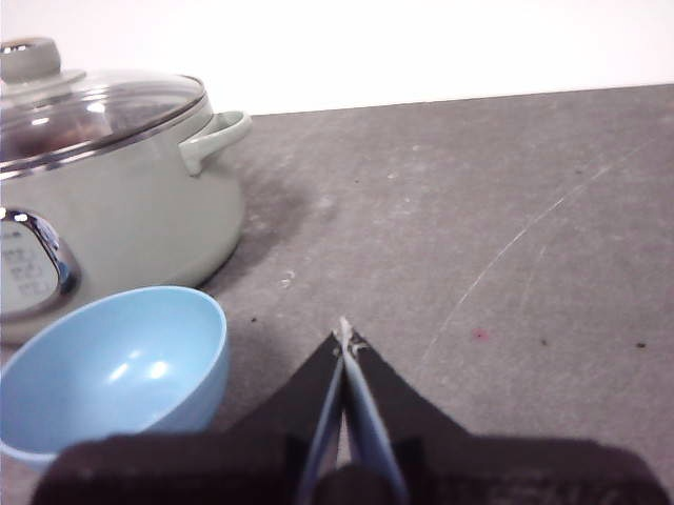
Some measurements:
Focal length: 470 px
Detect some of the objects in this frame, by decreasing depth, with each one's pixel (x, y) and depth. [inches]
- blue bowl: [153, 359]; 11.7 in
- electric cooking pot: [111, 182]; 11.7 in

